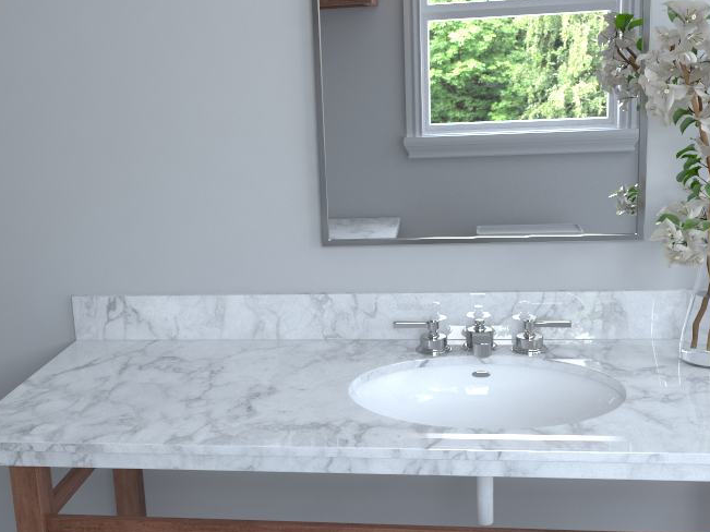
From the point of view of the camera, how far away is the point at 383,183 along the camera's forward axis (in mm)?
2145

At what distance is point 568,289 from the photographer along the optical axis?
7.17 feet

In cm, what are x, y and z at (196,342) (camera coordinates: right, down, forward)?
(-37, 18, 226)

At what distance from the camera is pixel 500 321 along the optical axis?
2.20 meters

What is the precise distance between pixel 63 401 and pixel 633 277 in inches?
48.9

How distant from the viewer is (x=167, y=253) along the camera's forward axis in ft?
7.40

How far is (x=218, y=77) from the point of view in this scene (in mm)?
2155

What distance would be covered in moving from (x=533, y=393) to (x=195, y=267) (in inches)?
32.2

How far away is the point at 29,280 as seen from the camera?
2306mm

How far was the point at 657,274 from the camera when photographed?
216cm

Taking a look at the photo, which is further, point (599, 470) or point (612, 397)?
point (612, 397)

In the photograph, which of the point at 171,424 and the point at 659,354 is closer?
the point at 171,424

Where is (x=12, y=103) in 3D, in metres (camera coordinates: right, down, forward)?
(-0.80, -0.38, 2.21)

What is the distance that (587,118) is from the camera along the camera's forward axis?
207 cm

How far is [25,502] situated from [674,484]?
1432 millimetres

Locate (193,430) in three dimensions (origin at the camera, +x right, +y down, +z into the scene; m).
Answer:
(-0.29, 0.30, 1.73)

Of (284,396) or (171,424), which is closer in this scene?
(171,424)

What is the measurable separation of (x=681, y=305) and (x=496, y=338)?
1.30ft

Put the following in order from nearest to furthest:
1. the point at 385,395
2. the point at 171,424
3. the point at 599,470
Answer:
the point at 599,470 → the point at 171,424 → the point at 385,395

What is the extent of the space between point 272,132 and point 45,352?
0.80 m

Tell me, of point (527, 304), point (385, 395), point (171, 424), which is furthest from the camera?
point (527, 304)

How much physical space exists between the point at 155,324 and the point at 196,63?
62 centimetres

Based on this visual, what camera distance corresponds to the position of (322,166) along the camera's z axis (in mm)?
2145
